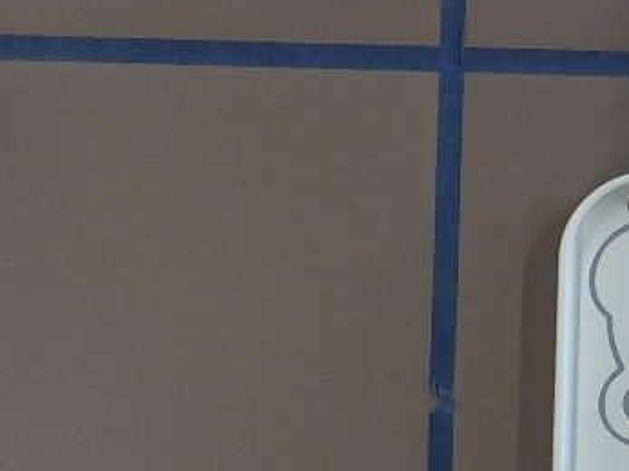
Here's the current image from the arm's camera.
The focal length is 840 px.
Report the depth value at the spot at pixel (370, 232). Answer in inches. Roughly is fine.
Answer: About 13 inches from the camera.
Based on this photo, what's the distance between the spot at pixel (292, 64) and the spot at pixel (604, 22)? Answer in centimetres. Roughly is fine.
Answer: About 12 centimetres, straight-line.
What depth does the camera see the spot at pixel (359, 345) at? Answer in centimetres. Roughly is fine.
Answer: Looks like 34 centimetres.
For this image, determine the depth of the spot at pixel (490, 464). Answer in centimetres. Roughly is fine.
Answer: It's roughly 34 centimetres from the lens.
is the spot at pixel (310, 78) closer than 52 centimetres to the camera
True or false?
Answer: true
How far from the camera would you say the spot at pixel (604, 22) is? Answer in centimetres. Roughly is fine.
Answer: Somewhere near 33 centimetres.
